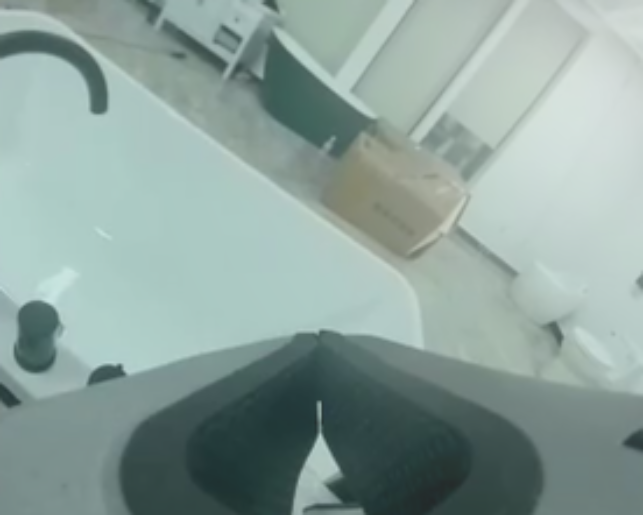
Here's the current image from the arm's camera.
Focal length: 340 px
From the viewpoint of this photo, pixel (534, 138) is 3.2 m away.
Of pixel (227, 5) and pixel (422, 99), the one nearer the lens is pixel (227, 5).
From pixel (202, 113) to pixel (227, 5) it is 1.3 m.
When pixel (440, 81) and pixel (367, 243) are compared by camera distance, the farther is pixel (440, 81).
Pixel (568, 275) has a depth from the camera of 3.3 m.
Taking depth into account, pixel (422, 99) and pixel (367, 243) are 1.9 m apart.
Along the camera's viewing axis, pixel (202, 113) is 2.2 m out.
